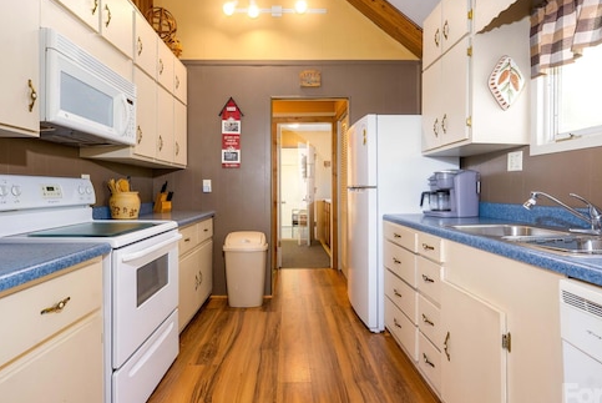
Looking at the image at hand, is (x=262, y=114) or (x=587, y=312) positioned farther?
(x=262, y=114)

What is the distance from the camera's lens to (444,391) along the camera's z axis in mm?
1602

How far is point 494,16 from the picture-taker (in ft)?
5.38

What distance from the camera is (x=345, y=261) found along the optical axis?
3.93 meters

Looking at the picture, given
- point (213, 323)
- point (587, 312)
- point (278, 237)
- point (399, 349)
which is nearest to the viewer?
point (587, 312)

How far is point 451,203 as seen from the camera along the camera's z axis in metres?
2.26

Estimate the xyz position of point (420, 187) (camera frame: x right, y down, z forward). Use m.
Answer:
(0.91, -0.11, 2.54)

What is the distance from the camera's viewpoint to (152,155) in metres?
2.44

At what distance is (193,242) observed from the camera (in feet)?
8.81

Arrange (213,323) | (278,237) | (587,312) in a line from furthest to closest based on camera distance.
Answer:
(278,237) → (213,323) → (587,312)

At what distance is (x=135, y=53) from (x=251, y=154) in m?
1.47

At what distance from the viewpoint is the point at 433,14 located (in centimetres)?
227

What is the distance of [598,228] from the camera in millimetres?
1383

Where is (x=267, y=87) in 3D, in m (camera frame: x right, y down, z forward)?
(-0.35, -1.17, 3.35)

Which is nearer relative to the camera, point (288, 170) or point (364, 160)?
point (364, 160)

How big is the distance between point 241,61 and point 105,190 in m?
1.85

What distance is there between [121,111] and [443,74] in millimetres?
1994

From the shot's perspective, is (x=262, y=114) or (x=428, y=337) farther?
(x=262, y=114)

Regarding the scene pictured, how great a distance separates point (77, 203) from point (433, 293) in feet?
6.70

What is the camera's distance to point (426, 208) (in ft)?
8.15

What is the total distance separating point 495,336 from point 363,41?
3.04 meters

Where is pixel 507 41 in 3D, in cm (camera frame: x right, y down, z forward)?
(116, -90, 186)

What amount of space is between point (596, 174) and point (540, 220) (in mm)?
361
